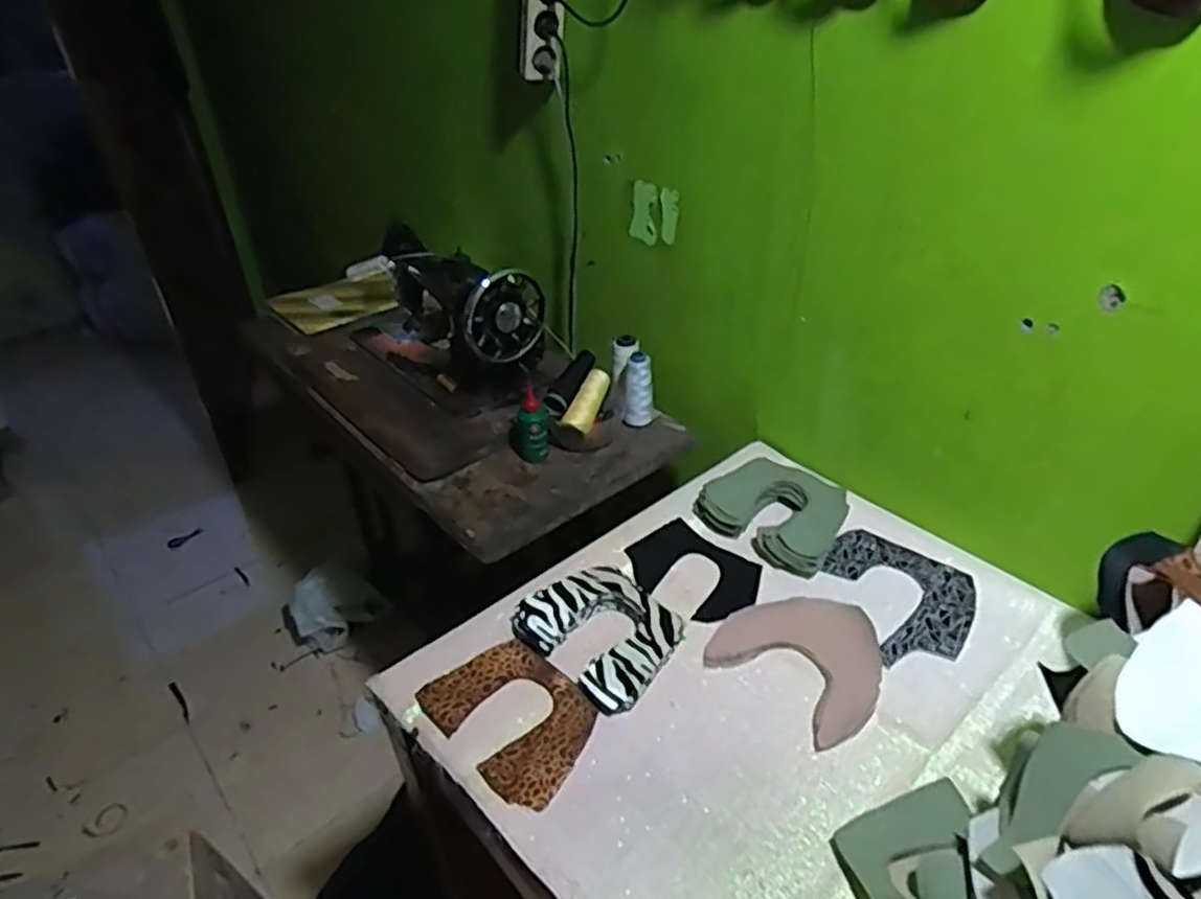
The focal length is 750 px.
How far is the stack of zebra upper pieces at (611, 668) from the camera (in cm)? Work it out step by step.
Endpoints: (521, 600), (639, 700)
Actual span ~ 16.4 cm
Span in pixels = sqrt((639 - 521)**2 + (700 - 600)**2) = 155 px
Distance = focal length * actual span / span in pixels = 750 * 16.4 / 155 = 79.4 cm
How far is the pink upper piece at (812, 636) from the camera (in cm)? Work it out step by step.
Endpoints: (733, 613), (870, 718)
Actual span ~ 17.9 cm
Span in pixels = sqrt((870 - 733)**2 + (718 - 613)**2) = 173 px
Distance = focal length * actual span / span in pixels = 750 * 17.9 / 173 = 77.6 cm
